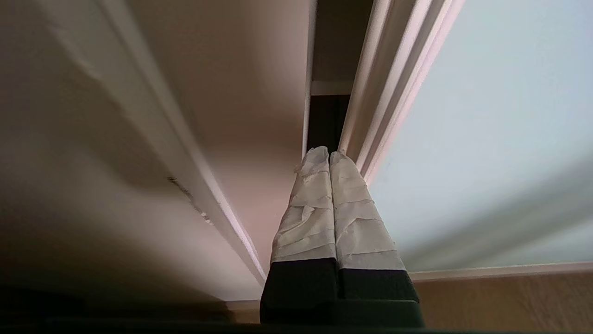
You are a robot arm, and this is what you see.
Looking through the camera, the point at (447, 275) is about 73.9 cm away.
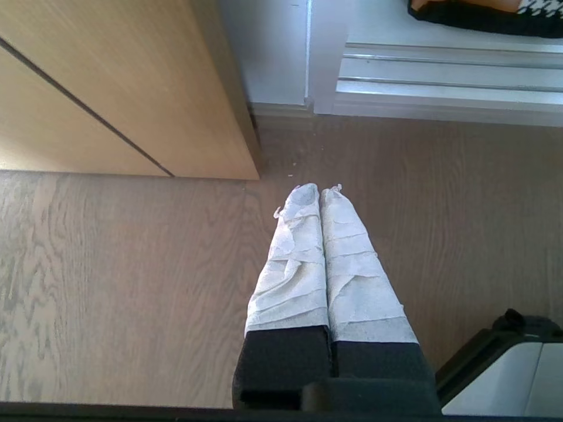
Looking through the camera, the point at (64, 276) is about 69.1 cm away.
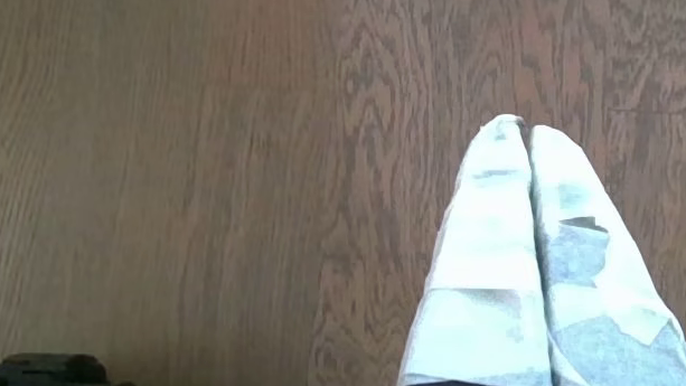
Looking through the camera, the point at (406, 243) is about 68.9 cm away.
